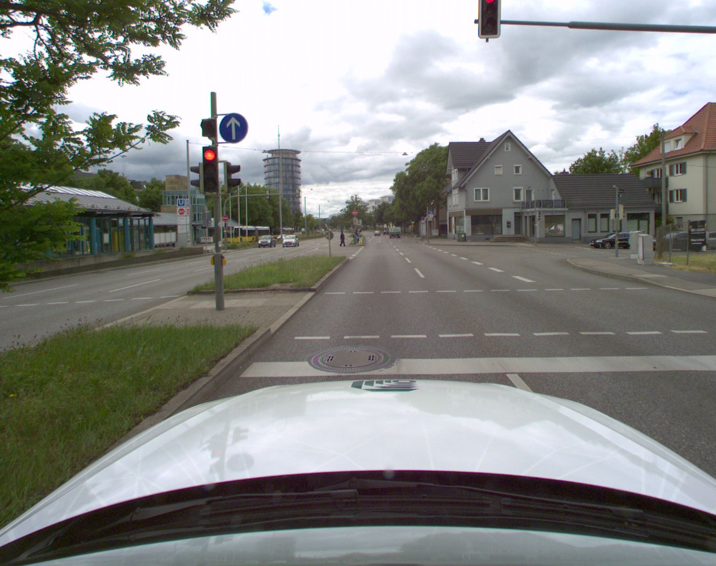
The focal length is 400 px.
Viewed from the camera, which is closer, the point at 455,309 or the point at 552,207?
the point at 455,309

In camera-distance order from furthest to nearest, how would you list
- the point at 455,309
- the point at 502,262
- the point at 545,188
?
1. the point at 545,188
2. the point at 502,262
3. the point at 455,309

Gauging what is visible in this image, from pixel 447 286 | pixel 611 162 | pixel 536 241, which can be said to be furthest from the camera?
pixel 611 162

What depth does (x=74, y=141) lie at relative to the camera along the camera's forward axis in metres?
3.84

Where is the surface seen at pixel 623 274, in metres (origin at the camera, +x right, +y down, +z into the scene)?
(8.18, -0.26, 11.78)

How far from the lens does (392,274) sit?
13765 mm

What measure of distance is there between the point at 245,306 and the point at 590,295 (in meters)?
7.63

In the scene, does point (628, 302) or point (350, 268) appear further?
point (350, 268)

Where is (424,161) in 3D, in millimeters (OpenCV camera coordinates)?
(10428, -18552, 58972)

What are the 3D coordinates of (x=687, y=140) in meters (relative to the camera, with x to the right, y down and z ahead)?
(35.24, -14.82, 38.74)

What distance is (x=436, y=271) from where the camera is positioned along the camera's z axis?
1459 centimetres

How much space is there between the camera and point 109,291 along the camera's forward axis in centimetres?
1227

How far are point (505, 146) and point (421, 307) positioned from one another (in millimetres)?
39426

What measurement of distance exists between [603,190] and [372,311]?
4140 cm

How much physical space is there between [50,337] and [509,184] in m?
43.2

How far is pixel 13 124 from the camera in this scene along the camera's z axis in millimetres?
3429

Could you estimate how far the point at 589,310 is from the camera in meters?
7.29

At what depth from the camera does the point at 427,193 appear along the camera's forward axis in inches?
2232

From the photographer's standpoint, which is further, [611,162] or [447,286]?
[611,162]

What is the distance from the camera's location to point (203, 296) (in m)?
9.89

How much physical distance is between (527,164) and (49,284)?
41621mm

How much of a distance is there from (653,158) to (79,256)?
5491 cm

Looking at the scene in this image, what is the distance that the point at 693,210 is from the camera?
3858cm
